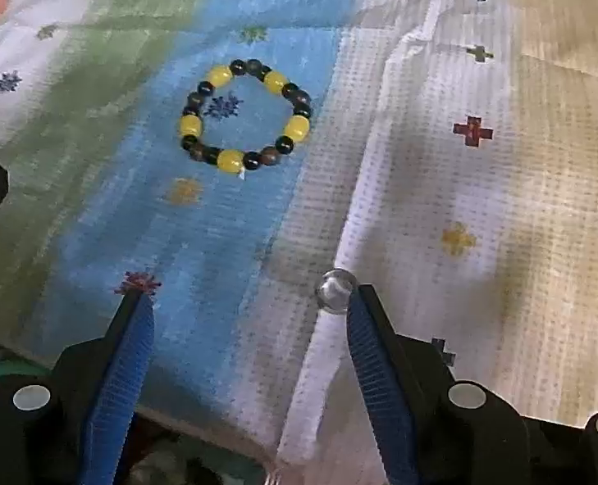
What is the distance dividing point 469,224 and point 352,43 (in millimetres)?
134

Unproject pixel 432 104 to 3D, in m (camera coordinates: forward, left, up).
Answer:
(0.254, -0.072, 0.072)

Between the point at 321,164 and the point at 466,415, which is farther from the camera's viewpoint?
the point at 321,164

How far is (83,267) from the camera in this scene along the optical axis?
0.248 meters

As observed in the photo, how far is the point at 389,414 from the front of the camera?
3.55 inches

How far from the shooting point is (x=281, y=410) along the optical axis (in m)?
0.206

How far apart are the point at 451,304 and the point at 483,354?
2.6 centimetres

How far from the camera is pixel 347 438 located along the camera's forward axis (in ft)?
0.637

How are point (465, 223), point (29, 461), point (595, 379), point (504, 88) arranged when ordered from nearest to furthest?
1. point (29, 461)
2. point (595, 379)
3. point (465, 223)
4. point (504, 88)

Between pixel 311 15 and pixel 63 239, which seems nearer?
pixel 63 239

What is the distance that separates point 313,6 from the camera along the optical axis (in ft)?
1.006

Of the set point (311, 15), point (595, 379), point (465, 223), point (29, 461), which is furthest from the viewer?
point (311, 15)

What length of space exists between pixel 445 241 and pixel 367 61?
4.71 inches

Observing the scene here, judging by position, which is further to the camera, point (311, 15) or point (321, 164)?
point (311, 15)

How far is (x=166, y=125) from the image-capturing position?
28.4 cm

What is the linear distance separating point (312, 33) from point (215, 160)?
0.105 metres

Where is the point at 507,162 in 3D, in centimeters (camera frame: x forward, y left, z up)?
(23.3, -10.4, 3.7)

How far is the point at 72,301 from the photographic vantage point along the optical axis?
240 millimetres

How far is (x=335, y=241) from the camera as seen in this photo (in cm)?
23.4

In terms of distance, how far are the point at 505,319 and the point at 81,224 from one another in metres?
0.220

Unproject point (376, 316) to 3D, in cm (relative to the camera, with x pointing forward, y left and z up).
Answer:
(11.1, -1.7, -1.7)

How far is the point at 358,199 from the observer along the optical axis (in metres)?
0.240

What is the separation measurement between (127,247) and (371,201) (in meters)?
0.125
